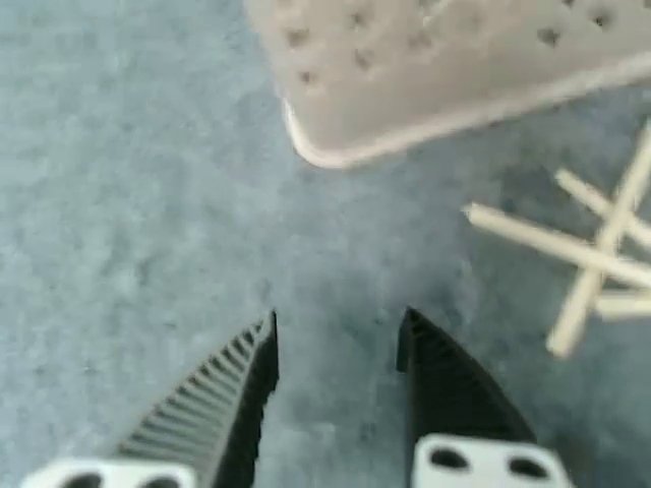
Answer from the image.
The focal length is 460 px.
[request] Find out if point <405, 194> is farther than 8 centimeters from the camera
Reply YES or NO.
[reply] YES
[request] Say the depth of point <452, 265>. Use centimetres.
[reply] 14.8
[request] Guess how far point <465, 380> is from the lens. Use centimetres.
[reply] 9.6
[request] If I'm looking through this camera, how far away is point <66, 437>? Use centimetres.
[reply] 15.8
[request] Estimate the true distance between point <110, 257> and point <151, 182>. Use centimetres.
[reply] 3.2
